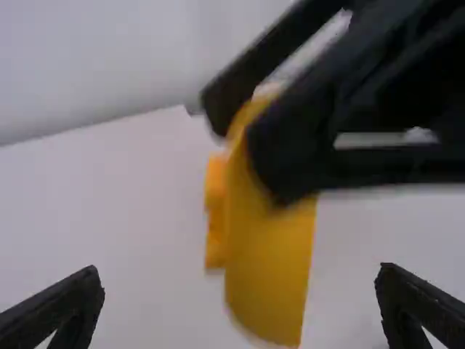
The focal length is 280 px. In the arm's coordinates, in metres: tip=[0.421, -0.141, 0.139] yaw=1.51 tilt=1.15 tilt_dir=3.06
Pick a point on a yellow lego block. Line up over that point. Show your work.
Yellow lego block: pixel (269, 279)
Spot straight below the gripper: (240, 280)
Gap right in the image ~ 0.005 m
Gap up in the image ~ -0.011 m
Image right, in the arm's axes = (cos(yaw), sin(yaw)) = (cos(1.51), sin(1.51)) = (0.061, 0.998)
Image up, in the arm's axes = (-sin(yaw), cos(yaw)) = (-0.998, 0.061)
Move = gap right * image right + gap up * image up = 0.005 * (0.061, 0.998) + (-0.011) * (-0.998, 0.061) = (0.011, 0.004) m
Goal = tip + move = (0.421, -0.141) + (0.011, 0.004) = (0.432, -0.137) m
Distance to move = sqrt(0.011**2 + 0.004**2) = 0.012 m
Already lined up (within 0.02 m)? 0.012 < 0.02, so yes
